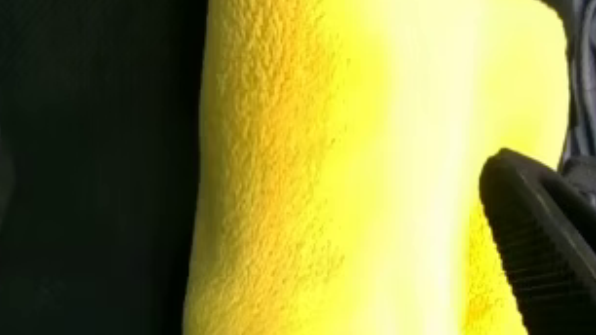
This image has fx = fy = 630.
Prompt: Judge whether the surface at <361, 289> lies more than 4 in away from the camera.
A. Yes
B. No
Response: A

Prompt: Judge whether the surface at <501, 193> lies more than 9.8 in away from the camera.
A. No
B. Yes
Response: A

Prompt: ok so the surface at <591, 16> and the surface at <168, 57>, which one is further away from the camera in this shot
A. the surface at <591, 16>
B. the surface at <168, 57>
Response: A

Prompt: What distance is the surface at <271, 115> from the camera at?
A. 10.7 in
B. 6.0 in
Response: B

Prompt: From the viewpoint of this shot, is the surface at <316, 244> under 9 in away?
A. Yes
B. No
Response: A

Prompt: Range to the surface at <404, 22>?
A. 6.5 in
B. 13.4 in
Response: A

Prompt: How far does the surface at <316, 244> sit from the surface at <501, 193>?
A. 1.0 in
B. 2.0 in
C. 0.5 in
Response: B

